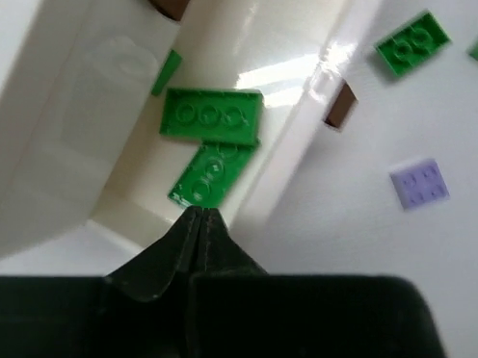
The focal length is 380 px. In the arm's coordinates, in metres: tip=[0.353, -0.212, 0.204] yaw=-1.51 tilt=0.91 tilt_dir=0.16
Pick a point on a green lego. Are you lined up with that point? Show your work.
Green lego: at (212, 174)
Spot straight below the gripper: (228, 202)
Offset right in the picture ≈ -0.010 m
Offset up in the picture ≈ 0.018 m
Picture right, in the arm's axes = (cos(yaw), sin(yaw)) = (cos(-1.51), sin(-1.51)) = (0.061, -0.998)
Picture up, in the arm's axes = (-sin(yaw), cos(yaw)) = (0.998, 0.061)
Move = offset right × picture right + offset up × picture up = -0.010 × (0.061, -0.998) + 0.018 × (0.998, 0.061) = (0.017, 0.011) m
Goal = tip + move = (0.353, -0.212) + (0.017, 0.011) = (0.370, -0.201) m
Length of the move = √(0.017² + 0.011²) = 0.02025 m
Lined up (within 0.02 m)? 0.02025 ≥ 0.02, so no
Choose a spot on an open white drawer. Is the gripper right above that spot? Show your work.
Open white drawer: at (301, 25)
Spot straight below the gripper: (228, 202)
Offset right in the picture ≈ 0.047 m
Offset up in the picture ≈ 0.114 m
Picture right, in the arm's axes = (cos(yaw), sin(yaw)) = (cos(-1.51), sin(-1.51)) = (0.061, -0.998)
Picture up, in the arm's axes = (-sin(yaw), cos(yaw)) = (0.998, 0.061)
Move = offset right × picture right + offset up × picture up = 0.047 × (0.061, -0.998) + 0.114 × (0.998, 0.061) = (0.117, -0.040) m
Goal = tip + move = (0.353, -0.212) + (0.117, -0.040) = (0.470, -0.252) m
Length of the move = √(0.117² + (-0.040)²) = 0.124 m
Lined up (within 0.02 m)? 0.124 ≥ 0.02, so no
